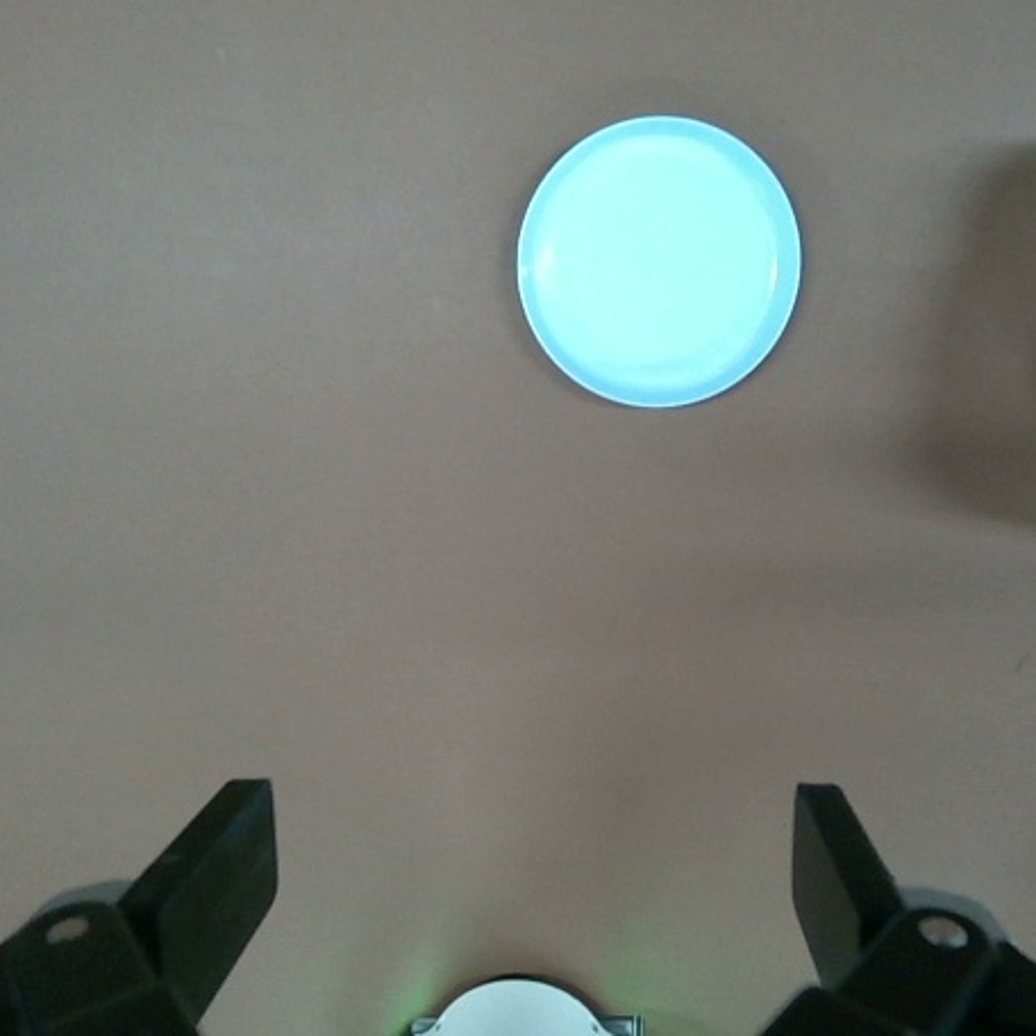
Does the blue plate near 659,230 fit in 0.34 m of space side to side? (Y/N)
Y
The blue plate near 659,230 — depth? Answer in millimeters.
587 mm from the camera.
